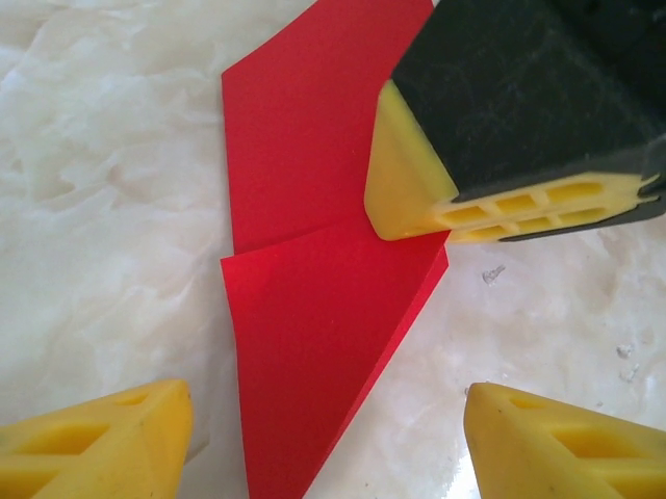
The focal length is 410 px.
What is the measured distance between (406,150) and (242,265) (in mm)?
85

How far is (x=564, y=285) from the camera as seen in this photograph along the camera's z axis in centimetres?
19.5

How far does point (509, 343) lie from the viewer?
177mm

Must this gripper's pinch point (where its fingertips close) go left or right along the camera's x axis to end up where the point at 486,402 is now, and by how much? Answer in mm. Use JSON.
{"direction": "right", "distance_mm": 32}

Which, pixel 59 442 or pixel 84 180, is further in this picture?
pixel 84 180

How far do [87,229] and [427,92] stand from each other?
138mm

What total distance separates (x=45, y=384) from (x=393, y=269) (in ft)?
0.402

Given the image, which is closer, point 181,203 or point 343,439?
point 343,439

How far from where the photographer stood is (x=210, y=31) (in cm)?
20.6

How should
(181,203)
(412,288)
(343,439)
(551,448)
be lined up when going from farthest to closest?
(181,203), (343,439), (412,288), (551,448)

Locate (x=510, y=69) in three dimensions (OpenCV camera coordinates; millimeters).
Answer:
(34, -34, 75)

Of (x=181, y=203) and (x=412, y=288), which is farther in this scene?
(x=181, y=203)

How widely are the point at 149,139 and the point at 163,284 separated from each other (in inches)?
2.60

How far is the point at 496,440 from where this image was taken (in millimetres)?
79

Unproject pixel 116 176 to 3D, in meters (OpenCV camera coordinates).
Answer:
(-0.087, -0.032, 0.168)

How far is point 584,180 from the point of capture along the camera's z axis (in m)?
0.074

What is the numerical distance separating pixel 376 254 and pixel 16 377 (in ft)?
0.415

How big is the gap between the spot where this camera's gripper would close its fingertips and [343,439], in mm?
65

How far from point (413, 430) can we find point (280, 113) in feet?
0.449

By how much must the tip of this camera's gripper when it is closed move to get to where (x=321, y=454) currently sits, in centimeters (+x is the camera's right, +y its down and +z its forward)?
(-0.2, 2.4, 2.4)

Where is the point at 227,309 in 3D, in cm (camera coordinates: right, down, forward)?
(-3.8, 2.2, 15.9)

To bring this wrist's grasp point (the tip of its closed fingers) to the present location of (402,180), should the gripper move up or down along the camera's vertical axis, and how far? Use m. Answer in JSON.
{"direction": "up", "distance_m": 0.051}

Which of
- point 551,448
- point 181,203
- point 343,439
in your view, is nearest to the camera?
point 551,448

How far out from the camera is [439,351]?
0.555 feet

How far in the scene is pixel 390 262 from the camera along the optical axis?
0.119m

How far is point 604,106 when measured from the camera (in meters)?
0.066

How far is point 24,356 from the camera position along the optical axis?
138 mm
